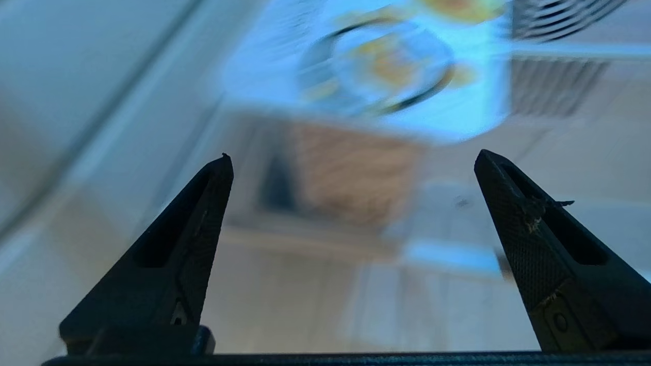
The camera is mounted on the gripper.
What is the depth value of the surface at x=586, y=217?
0.274 metres
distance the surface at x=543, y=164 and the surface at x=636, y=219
0.079 metres
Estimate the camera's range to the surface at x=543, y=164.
0.276 metres
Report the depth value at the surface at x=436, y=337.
0.241 metres
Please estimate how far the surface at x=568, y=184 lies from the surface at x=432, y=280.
0.145 metres
